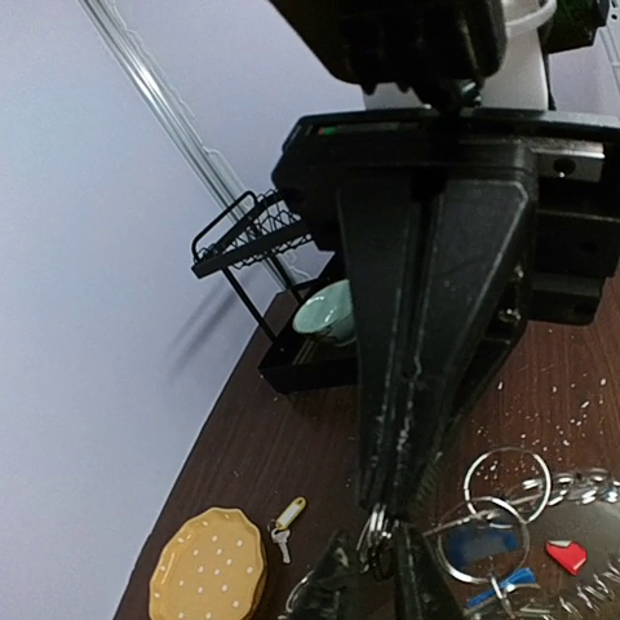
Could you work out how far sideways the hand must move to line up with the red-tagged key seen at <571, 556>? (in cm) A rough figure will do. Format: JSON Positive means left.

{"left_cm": -16}

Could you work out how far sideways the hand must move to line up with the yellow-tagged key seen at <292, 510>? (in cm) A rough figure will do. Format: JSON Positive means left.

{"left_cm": 10}

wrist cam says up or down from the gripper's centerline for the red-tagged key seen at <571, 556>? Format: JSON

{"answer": "down"}

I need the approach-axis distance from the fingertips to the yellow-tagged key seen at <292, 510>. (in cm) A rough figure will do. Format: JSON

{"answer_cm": 27}

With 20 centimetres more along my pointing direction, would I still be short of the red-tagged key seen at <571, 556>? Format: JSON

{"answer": false}

